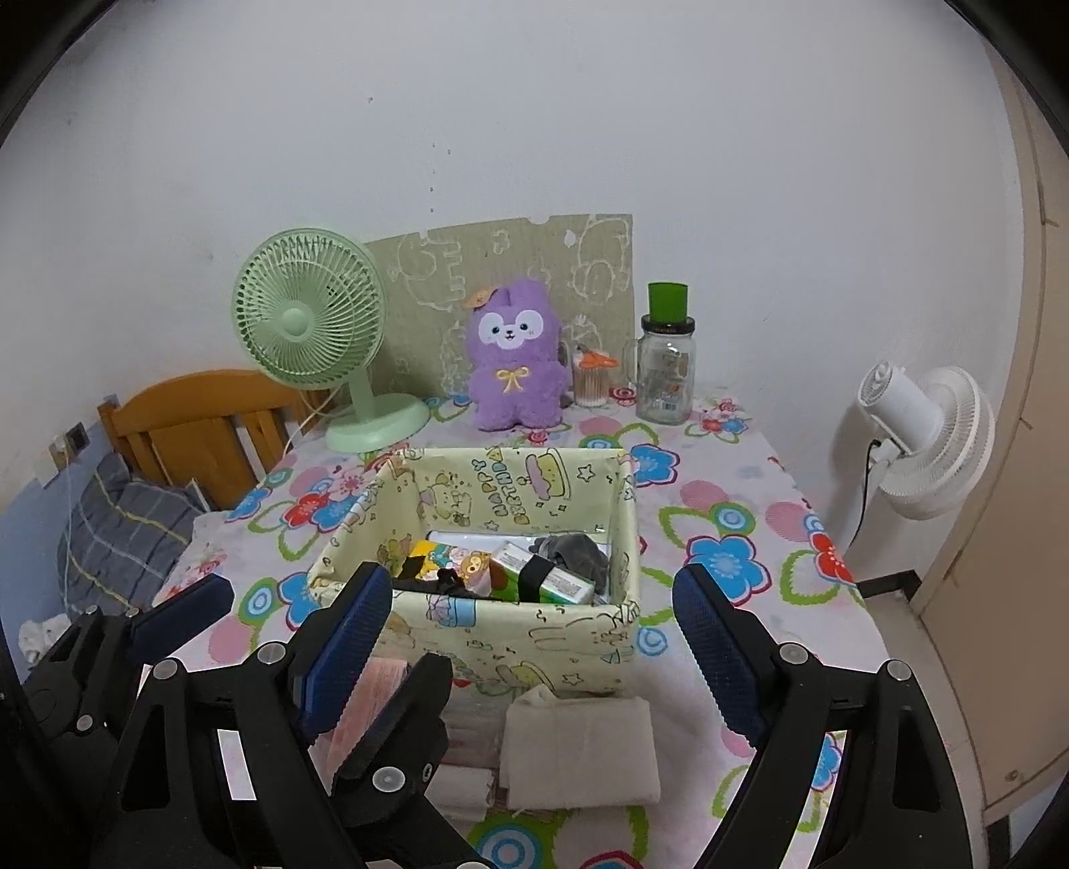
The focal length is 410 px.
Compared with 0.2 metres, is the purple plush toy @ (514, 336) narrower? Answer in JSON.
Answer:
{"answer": true}
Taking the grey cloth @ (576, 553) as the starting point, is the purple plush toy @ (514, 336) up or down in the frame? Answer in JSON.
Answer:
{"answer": "up"}
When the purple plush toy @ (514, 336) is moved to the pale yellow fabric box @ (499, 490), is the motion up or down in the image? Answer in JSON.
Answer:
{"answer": "down"}
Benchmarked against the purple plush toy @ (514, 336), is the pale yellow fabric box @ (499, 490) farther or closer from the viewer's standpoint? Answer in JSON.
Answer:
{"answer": "closer"}
